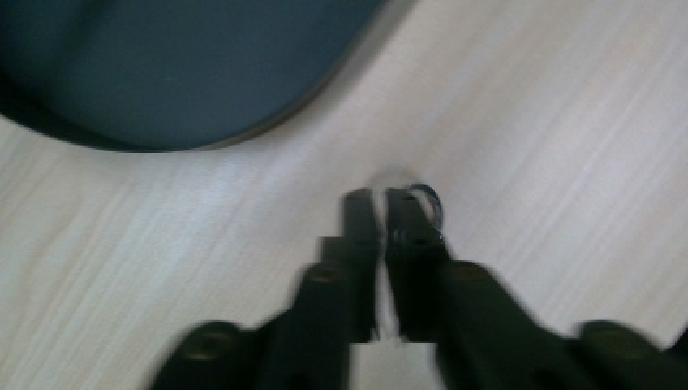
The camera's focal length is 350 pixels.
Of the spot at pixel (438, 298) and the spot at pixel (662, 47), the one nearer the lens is the spot at pixel (438, 298).
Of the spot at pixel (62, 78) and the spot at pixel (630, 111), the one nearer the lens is the spot at pixel (62, 78).
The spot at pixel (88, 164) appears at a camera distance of 0.130m.
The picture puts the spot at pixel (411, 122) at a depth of 0.140m.
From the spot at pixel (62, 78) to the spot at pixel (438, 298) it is 0.146m.
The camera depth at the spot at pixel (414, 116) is 0.139m.
